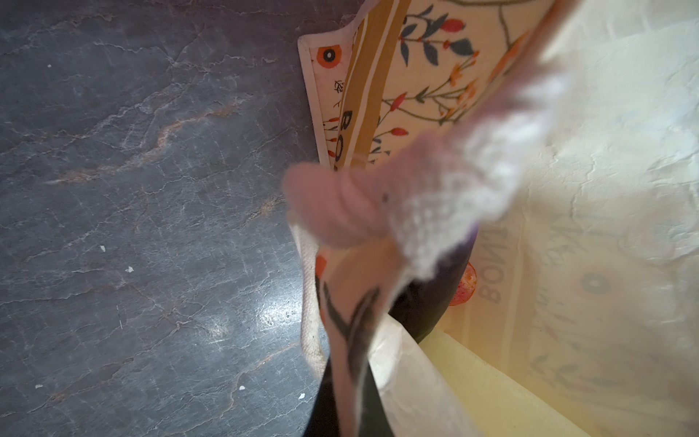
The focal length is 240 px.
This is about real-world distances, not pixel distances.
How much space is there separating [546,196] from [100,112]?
16.17 inches

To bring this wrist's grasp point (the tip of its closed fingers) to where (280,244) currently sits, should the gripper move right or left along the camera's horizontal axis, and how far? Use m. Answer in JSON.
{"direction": "left", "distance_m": 0.076}

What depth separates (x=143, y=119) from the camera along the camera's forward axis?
23.0 cm

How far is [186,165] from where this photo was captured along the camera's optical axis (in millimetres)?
247

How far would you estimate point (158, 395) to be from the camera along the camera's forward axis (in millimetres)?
276

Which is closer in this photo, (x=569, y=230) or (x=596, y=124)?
(x=596, y=124)

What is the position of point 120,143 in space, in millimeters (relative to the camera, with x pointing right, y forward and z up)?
(-211, 228, 64)

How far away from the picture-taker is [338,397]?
0.068 metres

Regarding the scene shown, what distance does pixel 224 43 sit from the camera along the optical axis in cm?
23.8

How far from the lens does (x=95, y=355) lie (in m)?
0.252

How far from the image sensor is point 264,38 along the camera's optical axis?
0.809ft

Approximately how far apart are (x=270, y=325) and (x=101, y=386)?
0.176 m

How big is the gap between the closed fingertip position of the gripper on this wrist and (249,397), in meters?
0.295

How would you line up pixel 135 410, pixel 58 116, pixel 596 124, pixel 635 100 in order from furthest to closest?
1. pixel 135 410
2. pixel 58 116
3. pixel 596 124
4. pixel 635 100

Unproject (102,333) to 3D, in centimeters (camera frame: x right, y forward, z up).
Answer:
(-24.9, 25.0, -11.1)

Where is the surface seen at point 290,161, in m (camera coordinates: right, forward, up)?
(-0.063, 0.274, 0.058)

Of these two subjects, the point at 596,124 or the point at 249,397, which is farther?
the point at 249,397

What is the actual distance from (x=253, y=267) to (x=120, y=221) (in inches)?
5.15

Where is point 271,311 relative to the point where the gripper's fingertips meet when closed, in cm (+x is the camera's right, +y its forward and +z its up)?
(-9.1, 20.4, -5.5)

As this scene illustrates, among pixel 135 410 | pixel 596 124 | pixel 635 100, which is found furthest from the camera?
pixel 135 410

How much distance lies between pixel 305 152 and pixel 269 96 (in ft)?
0.210

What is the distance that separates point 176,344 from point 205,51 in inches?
11.34

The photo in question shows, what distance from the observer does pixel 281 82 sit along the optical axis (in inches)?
10.16

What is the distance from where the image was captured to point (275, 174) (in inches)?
10.71

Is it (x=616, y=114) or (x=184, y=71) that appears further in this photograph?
(x=184, y=71)

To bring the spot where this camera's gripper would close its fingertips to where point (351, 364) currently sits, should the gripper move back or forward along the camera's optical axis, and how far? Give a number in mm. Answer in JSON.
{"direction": "back", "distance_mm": 21}

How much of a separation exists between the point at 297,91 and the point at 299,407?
1.227ft
